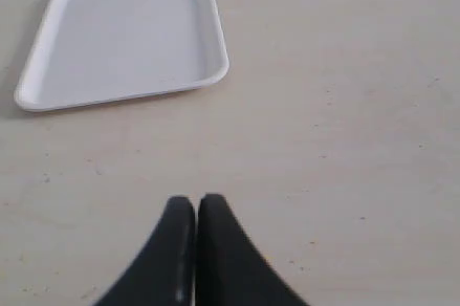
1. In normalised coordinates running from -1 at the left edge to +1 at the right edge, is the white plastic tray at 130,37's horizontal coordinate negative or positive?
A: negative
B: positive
A
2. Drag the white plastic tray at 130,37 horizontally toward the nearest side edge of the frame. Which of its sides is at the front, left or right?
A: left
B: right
A
